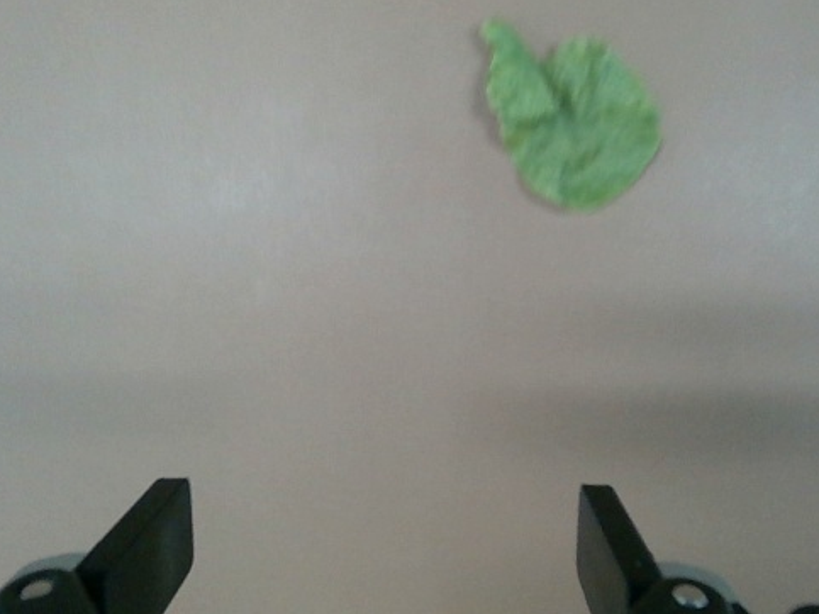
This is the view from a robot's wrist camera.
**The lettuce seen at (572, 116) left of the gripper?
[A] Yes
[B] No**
[B]

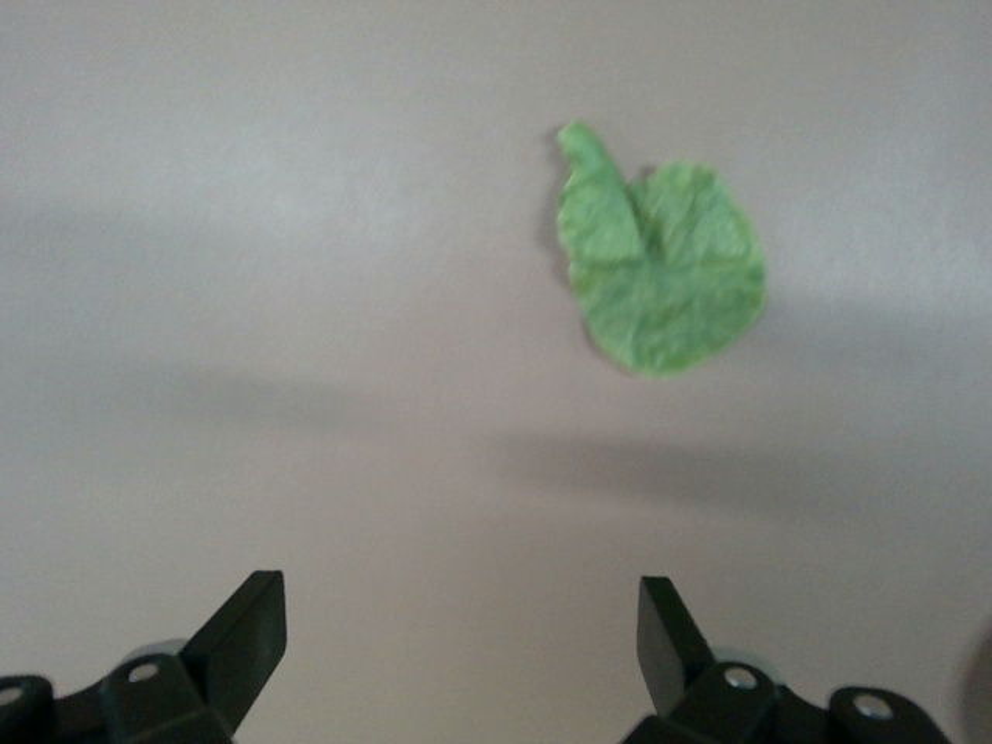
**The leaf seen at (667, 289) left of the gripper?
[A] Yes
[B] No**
[B]

